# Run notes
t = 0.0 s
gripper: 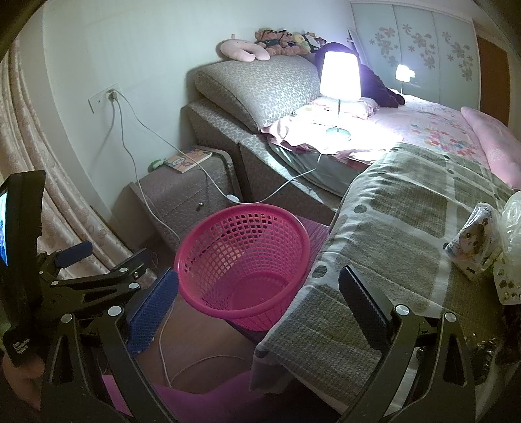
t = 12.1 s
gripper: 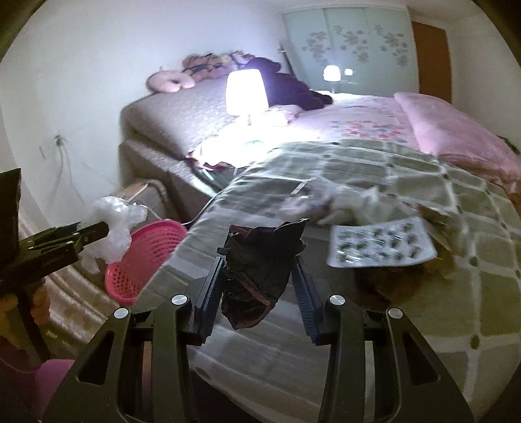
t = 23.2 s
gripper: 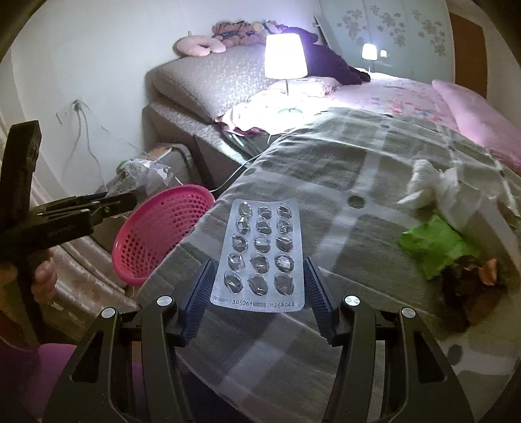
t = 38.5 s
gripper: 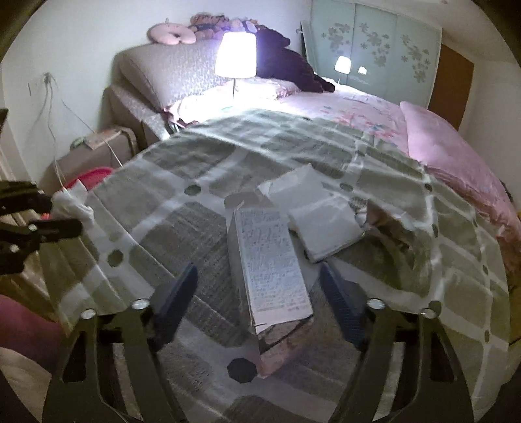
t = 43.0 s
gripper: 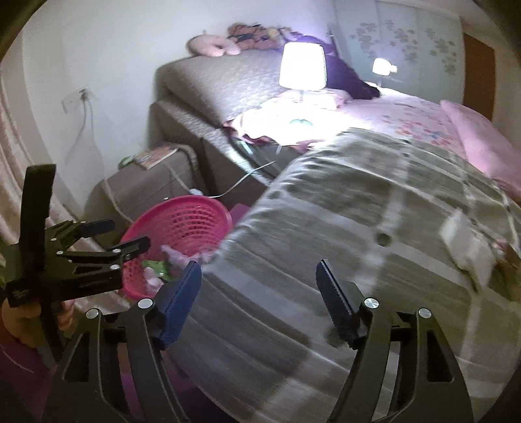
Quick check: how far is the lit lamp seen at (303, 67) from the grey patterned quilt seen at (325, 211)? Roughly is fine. ~641 mm
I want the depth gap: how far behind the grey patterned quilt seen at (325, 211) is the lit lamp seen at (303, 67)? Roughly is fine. ~365 mm
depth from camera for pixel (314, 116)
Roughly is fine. ~839 mm
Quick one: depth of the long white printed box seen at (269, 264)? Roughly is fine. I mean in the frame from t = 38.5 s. ~106 mm
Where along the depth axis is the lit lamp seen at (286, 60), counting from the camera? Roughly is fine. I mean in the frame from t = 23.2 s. ~566 mm
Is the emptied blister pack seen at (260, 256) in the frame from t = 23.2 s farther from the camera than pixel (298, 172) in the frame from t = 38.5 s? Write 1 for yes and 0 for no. 0
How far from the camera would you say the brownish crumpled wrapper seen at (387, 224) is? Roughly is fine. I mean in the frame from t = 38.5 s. ~130 mm
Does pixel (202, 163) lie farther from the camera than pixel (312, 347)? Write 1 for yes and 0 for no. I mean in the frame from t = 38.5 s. 1
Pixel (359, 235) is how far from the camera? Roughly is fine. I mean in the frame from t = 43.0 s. ~170 mm
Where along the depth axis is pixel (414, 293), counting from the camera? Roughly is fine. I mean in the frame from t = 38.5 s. ~119 mm
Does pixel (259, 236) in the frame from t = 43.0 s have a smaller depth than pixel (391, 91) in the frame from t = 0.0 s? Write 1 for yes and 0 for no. 1
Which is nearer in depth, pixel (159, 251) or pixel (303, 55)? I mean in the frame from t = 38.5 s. Pixel (159, 251)
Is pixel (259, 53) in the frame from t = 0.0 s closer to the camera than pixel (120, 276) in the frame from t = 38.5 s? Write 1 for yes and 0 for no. 0
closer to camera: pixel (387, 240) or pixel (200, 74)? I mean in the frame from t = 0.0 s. Pixel (387, 240)
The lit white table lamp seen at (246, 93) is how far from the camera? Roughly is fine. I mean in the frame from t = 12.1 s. ~697 mm
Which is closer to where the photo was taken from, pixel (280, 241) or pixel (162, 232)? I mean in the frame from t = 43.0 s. Pixel (280, 241)
